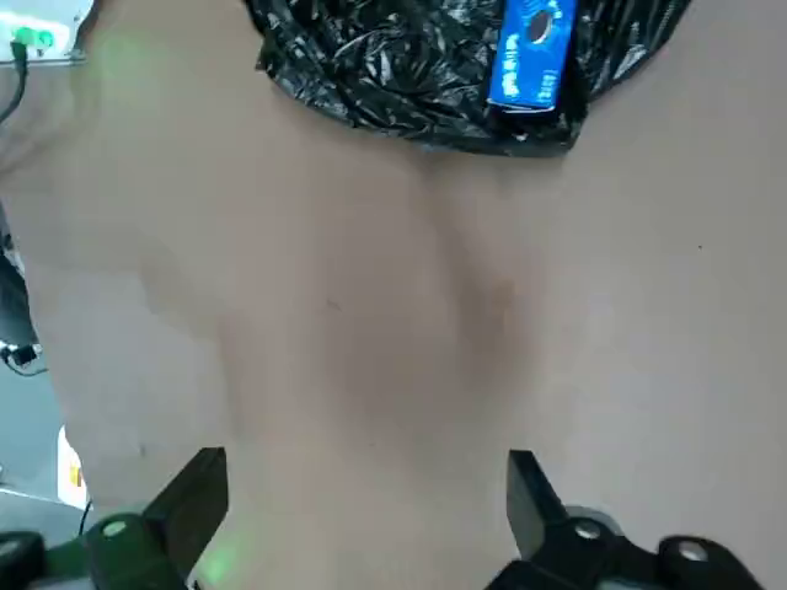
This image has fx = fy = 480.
<question>If this photo were rotated 180 degrees, would the blue packet at (536, 25) end up left of centre?</question>
<answer>yes</answer>
<question>As the wrist camera sees it, which direction, right or left, brings the gripper toward contact with the blue packet at (536, 25)?</question>
<answer>right</answer>
